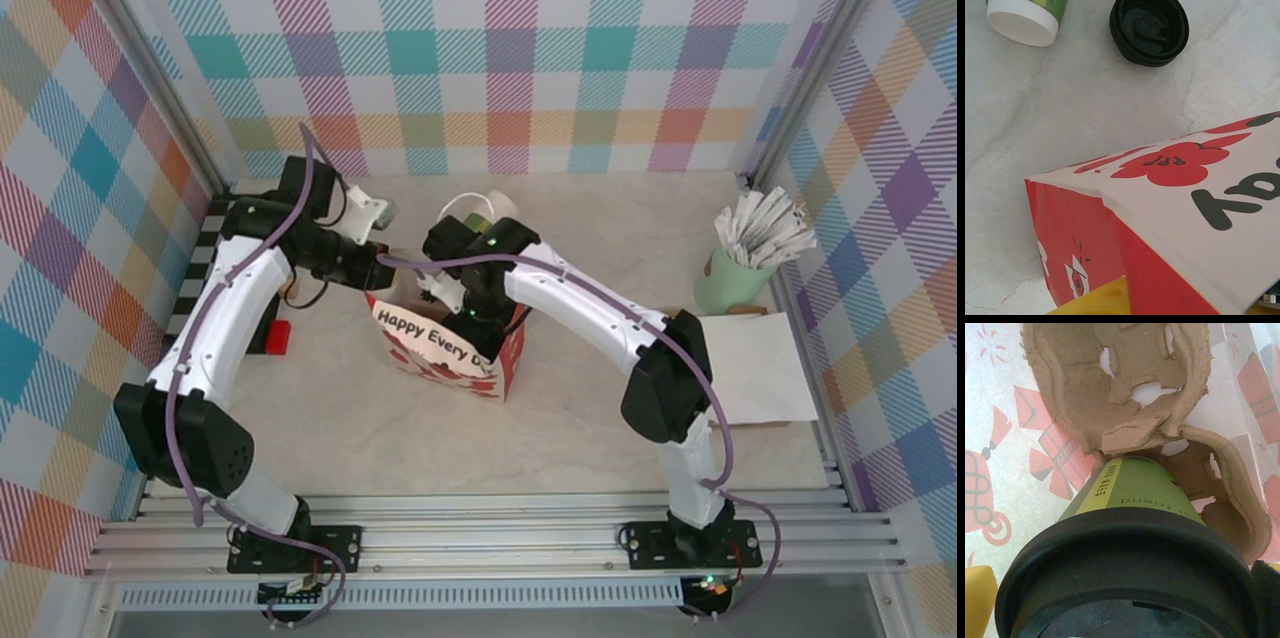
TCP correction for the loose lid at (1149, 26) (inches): 0.4 to the right, then 3.1 up
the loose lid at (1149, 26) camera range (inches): 13.7
